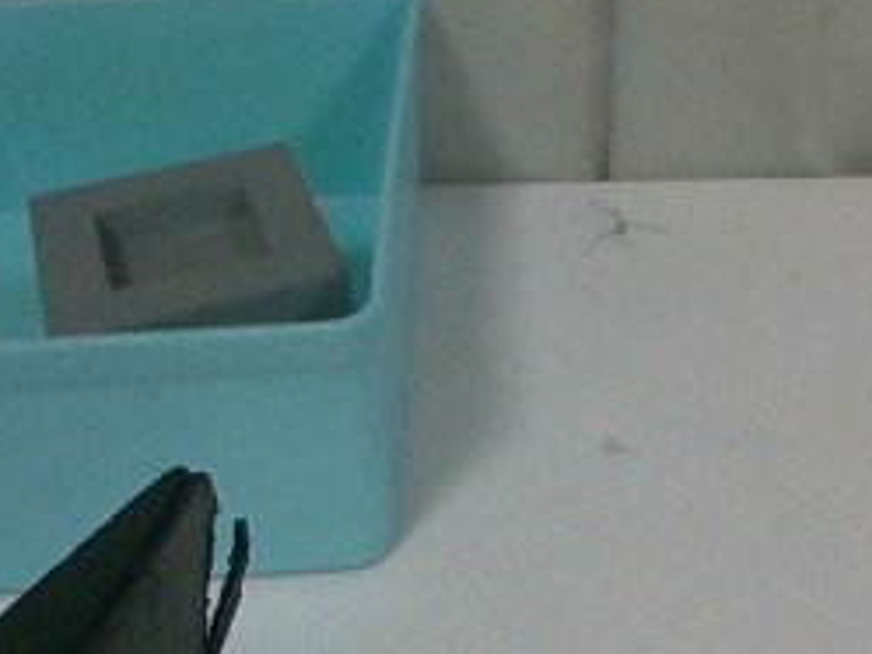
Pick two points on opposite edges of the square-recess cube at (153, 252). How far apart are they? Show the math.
Real size ≈ 8.9 cm
Opposite edges: (40, 269), (324, 227)
Size in the image = sqrt((324 - 40)^2 + (269 - 227)^2) = 287 px
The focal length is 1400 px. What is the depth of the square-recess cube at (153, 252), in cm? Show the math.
Depth = focal length * real size / size in the image = 1400 * 8.9 / 287 = 43.4 cm
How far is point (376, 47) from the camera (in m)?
0.583
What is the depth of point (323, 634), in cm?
41.6
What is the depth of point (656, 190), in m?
0.628
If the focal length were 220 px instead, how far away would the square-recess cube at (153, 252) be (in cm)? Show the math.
Depth = focal length * real size / size in the image = 220 * 8.9 / 287 = 6.8 cm
